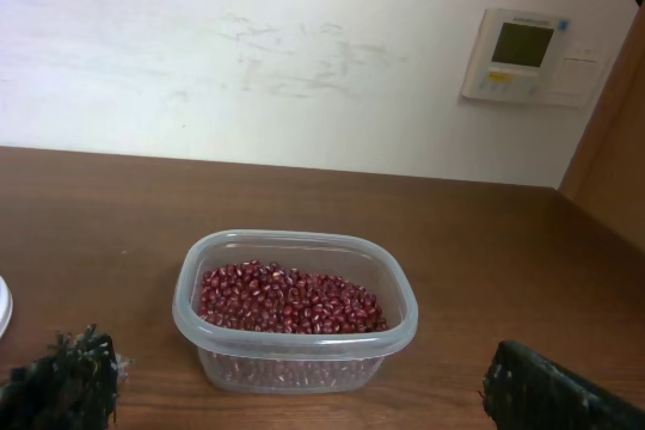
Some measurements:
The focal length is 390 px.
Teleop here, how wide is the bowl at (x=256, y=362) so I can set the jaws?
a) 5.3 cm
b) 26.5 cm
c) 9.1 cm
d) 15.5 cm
d
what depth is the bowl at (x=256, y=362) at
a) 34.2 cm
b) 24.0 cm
b
